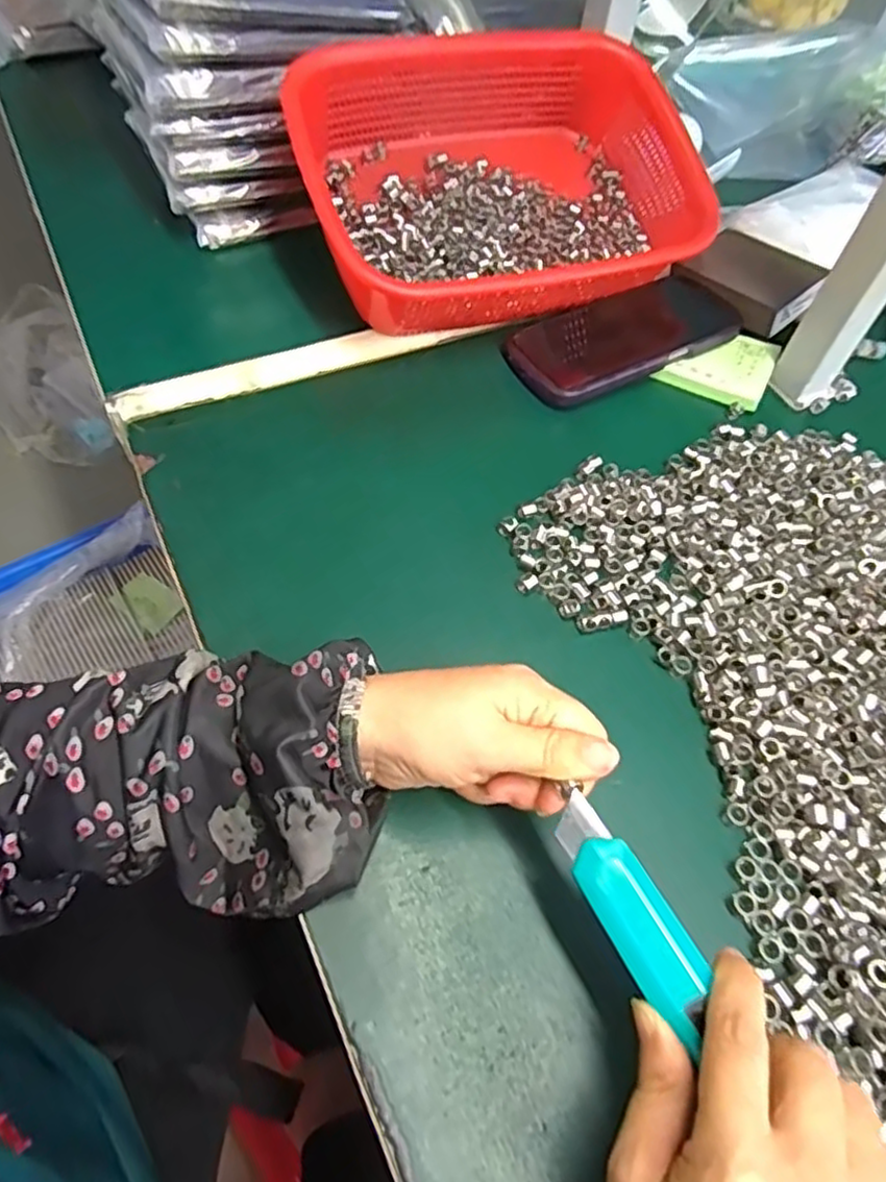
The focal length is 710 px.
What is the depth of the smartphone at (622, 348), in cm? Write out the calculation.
Edge pixels: (519, 380), (726, 301)
Physical size across the line of sight ≈ 15.9 cm
Apparent size = √((726 - 519)² + (380 - 301)²) = 222 px
Depth = focal length × physical size / apparent size = 710 × 15.9 / 222 = 50.9 cm
